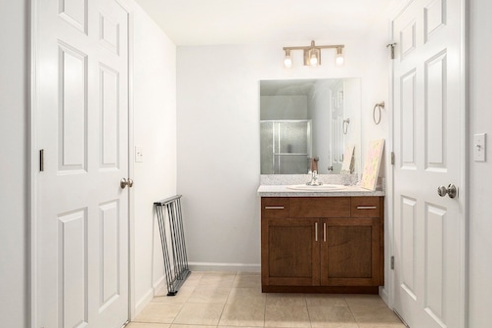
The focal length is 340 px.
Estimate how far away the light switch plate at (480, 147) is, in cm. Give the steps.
Opposite edges: (479, 133), (479, 162)
True size: about 12.3 cm
Apparent size = 162 - 133 = 29 px
Depth = focal length * true size / apparent size = 340 * 12.3 / 29 = 144.2 cm
